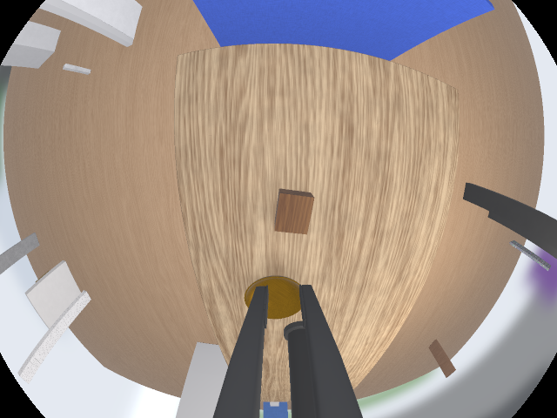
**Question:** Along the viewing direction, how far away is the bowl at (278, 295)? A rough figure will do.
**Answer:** roughly 43 centimeters

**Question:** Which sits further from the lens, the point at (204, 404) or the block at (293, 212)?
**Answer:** the point at (204, 404)

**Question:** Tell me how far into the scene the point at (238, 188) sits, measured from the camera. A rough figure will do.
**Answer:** roughly 35 centimeters

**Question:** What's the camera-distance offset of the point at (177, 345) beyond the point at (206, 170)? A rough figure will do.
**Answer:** roughly 117 centimeters

